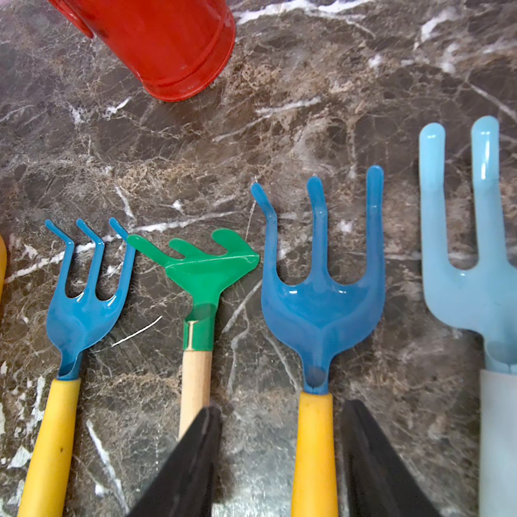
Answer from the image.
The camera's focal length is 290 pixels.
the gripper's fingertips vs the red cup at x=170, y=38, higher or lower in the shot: lower
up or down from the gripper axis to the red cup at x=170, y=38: up
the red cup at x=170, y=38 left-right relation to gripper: left
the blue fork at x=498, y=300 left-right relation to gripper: right
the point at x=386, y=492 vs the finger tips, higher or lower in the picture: lower
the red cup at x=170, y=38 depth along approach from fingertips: 18 centimeters
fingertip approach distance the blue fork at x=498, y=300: 6 centimeters
